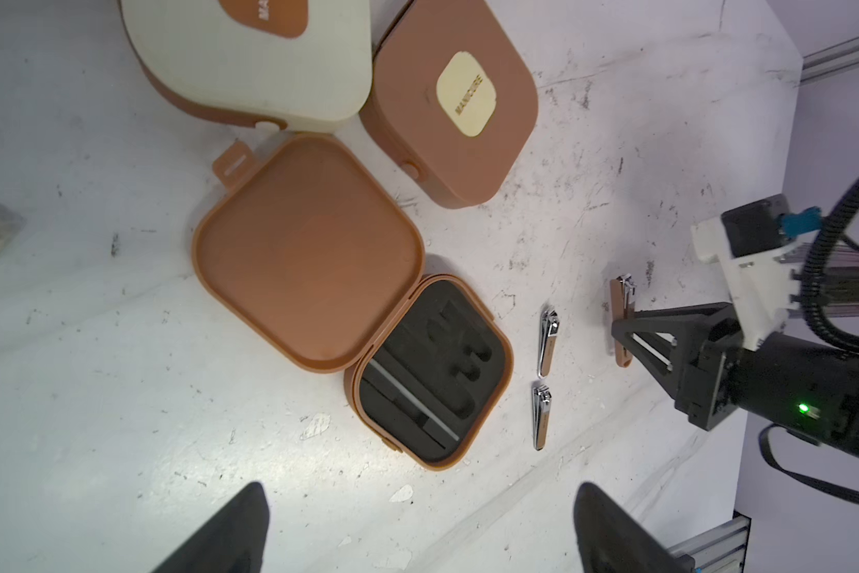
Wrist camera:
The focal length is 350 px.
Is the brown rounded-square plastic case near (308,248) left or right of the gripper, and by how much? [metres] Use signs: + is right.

-0.068

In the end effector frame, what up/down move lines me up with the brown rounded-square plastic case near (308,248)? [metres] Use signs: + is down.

-0.025

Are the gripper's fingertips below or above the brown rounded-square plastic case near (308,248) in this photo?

below

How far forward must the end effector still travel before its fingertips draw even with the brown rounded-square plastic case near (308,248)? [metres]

0.130

